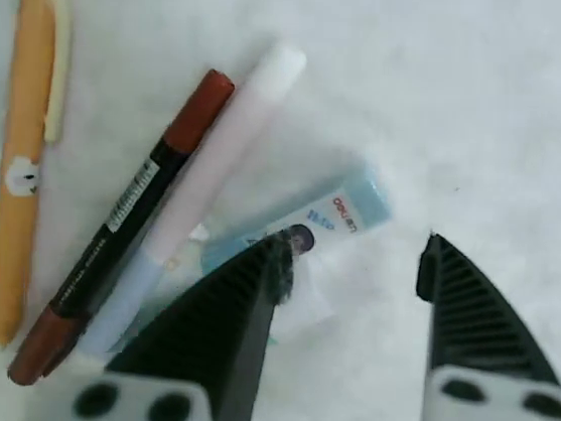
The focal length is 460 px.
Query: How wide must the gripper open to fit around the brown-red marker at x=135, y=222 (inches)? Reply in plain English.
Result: The width of the brown-red marker at x=135, y=222 is 0.6 in.
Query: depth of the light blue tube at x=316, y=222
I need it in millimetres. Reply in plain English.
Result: From the lens, the light blue tube at x=316, y=222 is about 159 mm away.
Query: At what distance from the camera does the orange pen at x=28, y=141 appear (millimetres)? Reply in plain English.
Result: Relative to the camera, the orange pen at x=28, y=141 sits at a depth of 158 mm.
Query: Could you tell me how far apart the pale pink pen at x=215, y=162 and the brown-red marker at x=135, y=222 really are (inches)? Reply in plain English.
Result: Taking depth into account, the pale pink pen at x=215, y=162 and the brown-red marker at x=135, y=222 are 1.4 in apart.
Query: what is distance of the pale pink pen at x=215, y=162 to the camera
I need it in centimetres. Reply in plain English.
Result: From the lens, the pale pink pen at x=215, y=162 is about 15.6 cm away.
